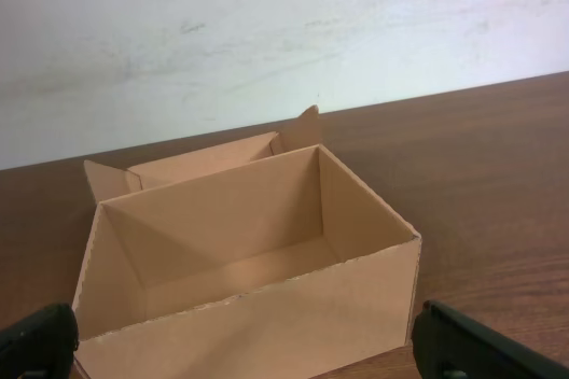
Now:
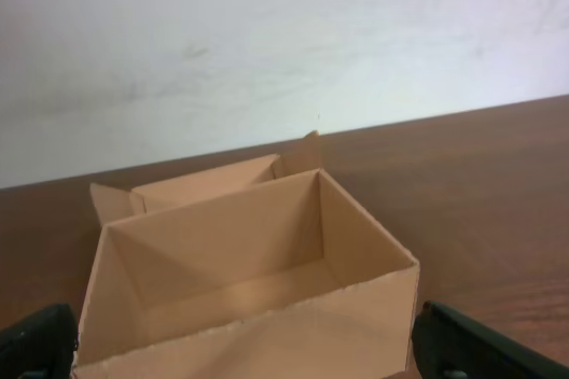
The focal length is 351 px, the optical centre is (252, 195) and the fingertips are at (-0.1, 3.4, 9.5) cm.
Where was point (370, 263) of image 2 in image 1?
[371, 238]
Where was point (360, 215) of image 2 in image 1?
[361, 189]
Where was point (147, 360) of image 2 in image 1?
[143, 335]
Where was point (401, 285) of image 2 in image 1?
[403, 260]
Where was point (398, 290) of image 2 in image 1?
[400, 264]
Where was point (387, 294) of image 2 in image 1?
[388, 268]
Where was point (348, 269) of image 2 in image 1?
[348, 245]
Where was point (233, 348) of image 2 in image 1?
[231, 323]
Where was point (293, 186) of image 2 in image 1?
[291, 162]
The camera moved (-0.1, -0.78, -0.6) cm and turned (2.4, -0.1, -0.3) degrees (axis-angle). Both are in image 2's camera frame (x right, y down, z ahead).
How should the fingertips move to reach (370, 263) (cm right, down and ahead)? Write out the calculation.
Match in image 1: (371, 238)
Lens distortion: small
Corrected for the turn = (371, 238) rotated by (-2.4, 0.1, 0.3) degrees = (372, 254)
Parallax in y = 254 - 263 = -9 px, too small to triangulate
Depth ≈ 25.7 cm
Right of the camera = (x - centre x) × depth / focal length = (370 - 252) × 25.7 / 351 = 8.6 cm
Down from the camera = (y - centre y) × depth / focal length = (263 - 195) × 25.7 / 351 = 5.0 cm
From the fingertips = (right, down, depth) - fingertips = (8.6, 5.0, 25.7) - (-0.1, 3.4, 9.5) = (8.7, 1.6, 16.2) cm
Would the fingertips close on that exact spot? no
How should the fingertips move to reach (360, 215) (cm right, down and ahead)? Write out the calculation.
Match in image 1: (361, 189)
Lens distortion: small
Corrected for the turn = (361, 189) rotated by (-2.4, 0.1, 0.3) degrees = (362, 204)
Parallax in y = 204 - 215 = -11 px
Pixels from centre = 204 - 195 = 9 px
Depth = (focal length × move down - pixels from centre × move ahead) / parallax = (351 × (-0.78) - 9 × (-0.6)) / (-11) = (-273.78 - (-5.4)) / (-11) = -268.38 / (-11) = 24.4 cm
Right of the camera = (x - centre x) × depth / focal length = (360 - 252) × 24.4 / 351 = 7.5 cm
Down from the camera = (y - centre y) × depth / focal length = (215 - 195) × 24.4 / 351 = 1.4 cm
From the fingertips = (right, down, depth) - fingertips = (7.5, 1.4, 24.4) - (-0.1, 3.4, 9.5) = (7.6, -2.0, 14.9) cm
Would the fingertips close on that exact spot? no
